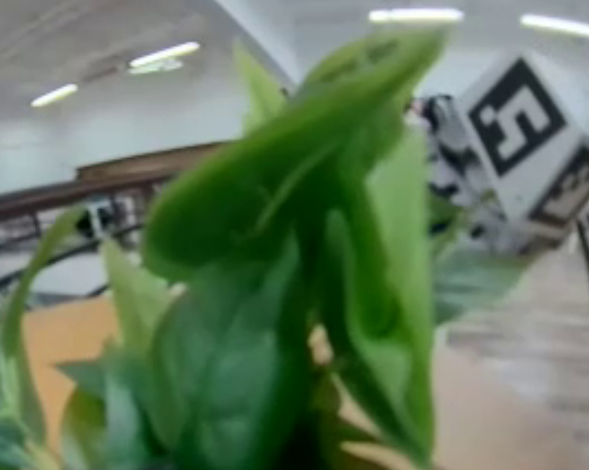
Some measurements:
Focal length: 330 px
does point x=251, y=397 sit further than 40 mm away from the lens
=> yes
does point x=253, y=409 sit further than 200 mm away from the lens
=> no
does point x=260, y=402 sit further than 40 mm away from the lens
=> yes
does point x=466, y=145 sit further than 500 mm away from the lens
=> no
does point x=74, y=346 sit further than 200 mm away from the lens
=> yes
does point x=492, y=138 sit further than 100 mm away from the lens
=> yes
